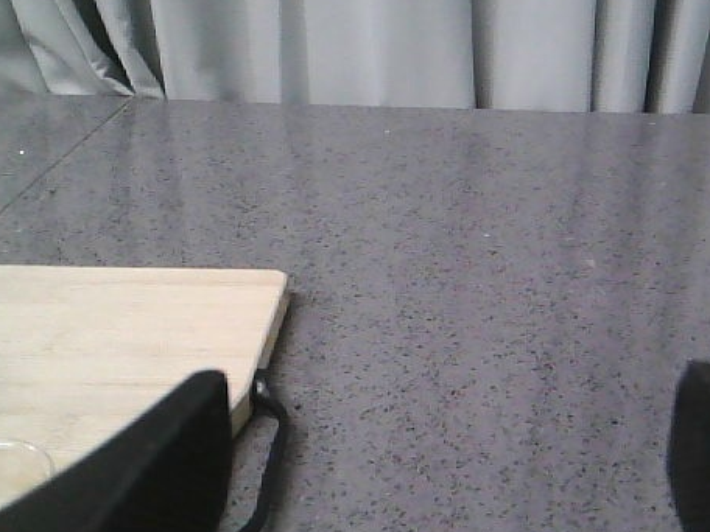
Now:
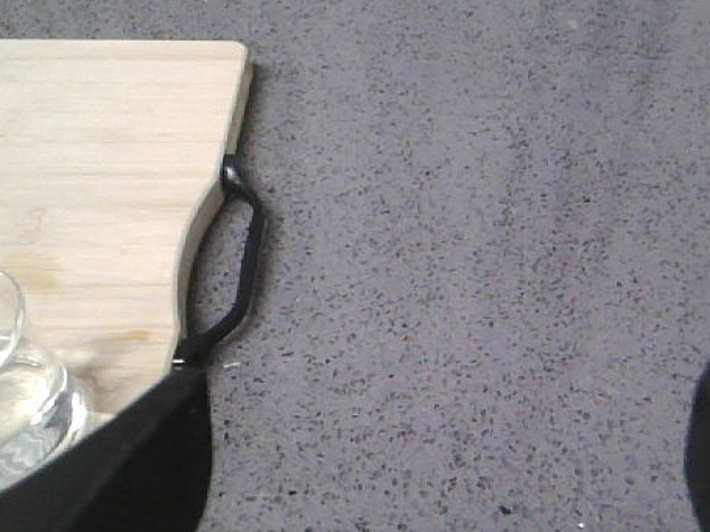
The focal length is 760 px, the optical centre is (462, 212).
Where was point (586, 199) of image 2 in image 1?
[613, 421]
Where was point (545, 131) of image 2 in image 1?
[569, 355]
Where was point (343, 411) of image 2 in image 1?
out of view
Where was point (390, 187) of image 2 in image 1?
[415, 405]
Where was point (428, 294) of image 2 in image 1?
[453, 514]
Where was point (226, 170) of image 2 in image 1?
[257, 383]
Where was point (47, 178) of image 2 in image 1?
[84, 388]
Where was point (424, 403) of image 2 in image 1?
out of view
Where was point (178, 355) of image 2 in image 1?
out of view
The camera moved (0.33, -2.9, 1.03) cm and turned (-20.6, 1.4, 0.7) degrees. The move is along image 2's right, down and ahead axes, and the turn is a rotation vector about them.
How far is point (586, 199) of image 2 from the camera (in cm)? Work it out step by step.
Same point in image 1: (613, 421)
Lens distortion: small
Corrected for the turn = (613, 421) rotated by (20.6, -1.4, -0.7) degrees = (590, 141)
Disparity in y = 141 - 199 = -58 px
Pixels from centre = 141 - 212 = -71 px
Depth = (focal length * move down - pixels from centre * move ahead) / disparity = (760 * (-2.9) - (-71) * 1.03) / (-58) = (-2204 - (-73.13)) / (-58) = -2130.87 / (-58) = 36.7 cm
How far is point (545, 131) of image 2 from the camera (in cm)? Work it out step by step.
Same point in image 1: (569, 355)
Lens distortion: small
Corrected for the turn = (569, 355) rotated by (20.6, -1.4, -0.7) degrees = (550, 78)
Disparity in y = 78 - 131 = -53 px
Pixels from centre = 78 - 212 = -134 px
Depth = (focal length * move down - pixels from centre * move ahead) / disparity = (760 * (-2.9) - (-134) * 1.03) / (-53) = (-2204 - (-138.02)) / (-53) = -2065.98 / (-53) = 39.0 cm
